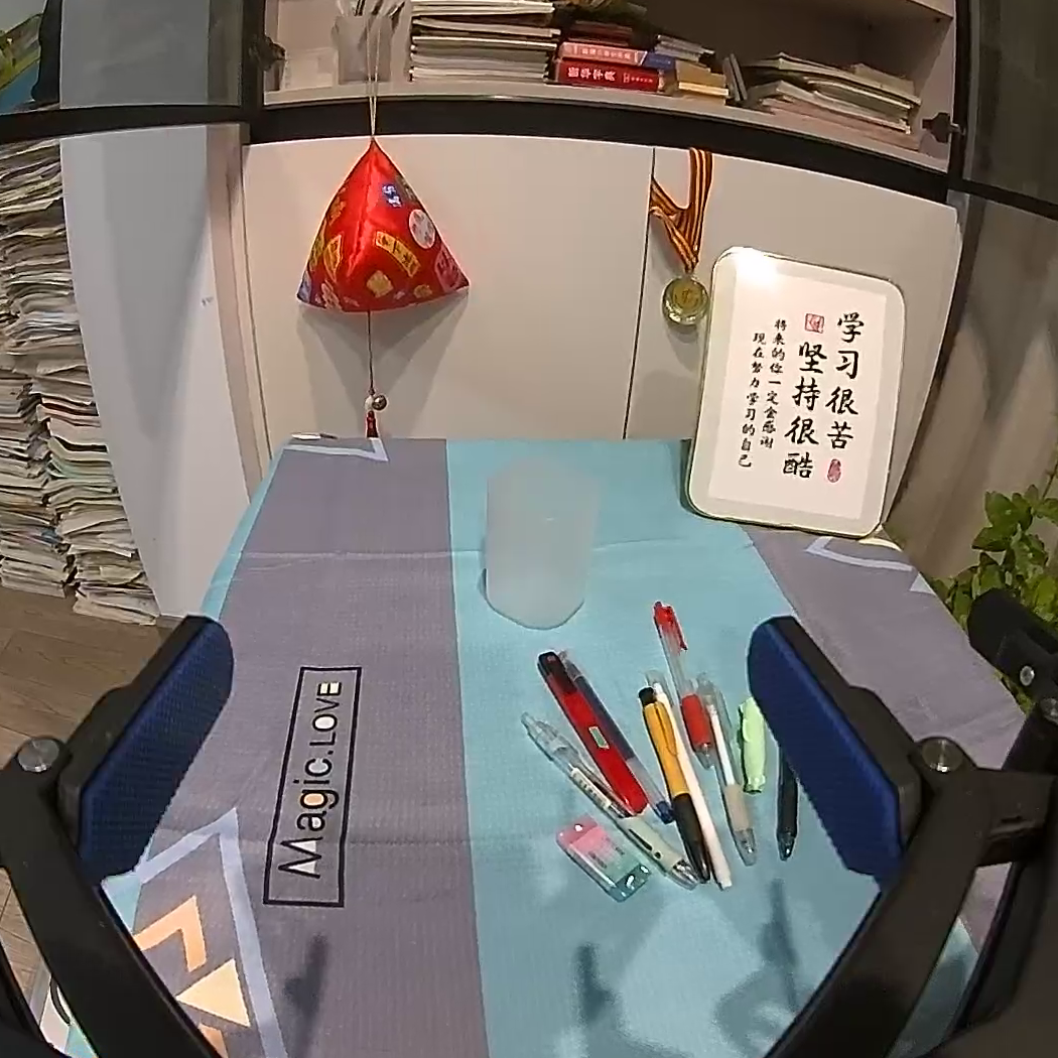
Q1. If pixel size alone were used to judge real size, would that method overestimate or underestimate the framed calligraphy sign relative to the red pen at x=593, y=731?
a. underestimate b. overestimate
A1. a. underestimate

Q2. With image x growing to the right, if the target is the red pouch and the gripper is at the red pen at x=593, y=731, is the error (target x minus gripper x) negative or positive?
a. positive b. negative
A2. b. negative

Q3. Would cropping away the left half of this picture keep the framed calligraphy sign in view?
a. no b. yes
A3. b. yes

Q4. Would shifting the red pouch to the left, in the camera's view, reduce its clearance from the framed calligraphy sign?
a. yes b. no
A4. b. no

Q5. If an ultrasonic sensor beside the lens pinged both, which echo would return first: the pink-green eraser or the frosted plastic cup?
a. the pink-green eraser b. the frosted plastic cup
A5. a. the pink-green eraser

